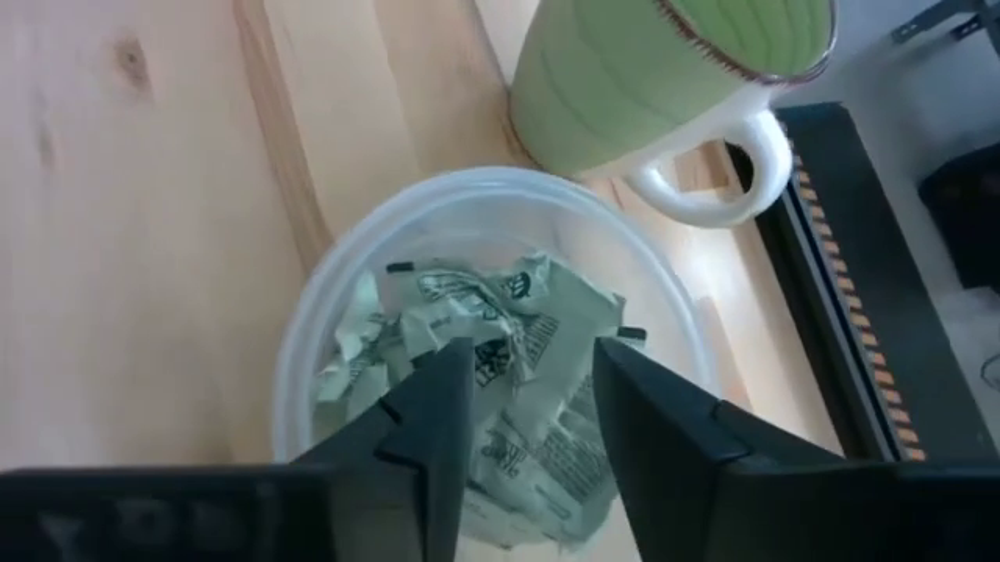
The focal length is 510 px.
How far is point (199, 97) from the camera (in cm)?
18.0
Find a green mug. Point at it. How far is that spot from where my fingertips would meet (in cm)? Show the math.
Where the fingertips would meet: at (546, 365), depth ≈ 10.9 cm
Green mug: at (650, 77), depth ≈ 15.1 cm
Forward = object depth - fingertip depth = 15.1 - 10.9 = 4.2 cm
Right of the fingertips ≈ 3.5 cm
Down from the fingertips ≈ -7.8 cm
Distance = √(forward² + right² + down²) = √(4.2² + 3.5² + (-7.8)²) = 9.5 cm
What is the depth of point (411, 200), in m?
0.111
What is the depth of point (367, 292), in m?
0.110
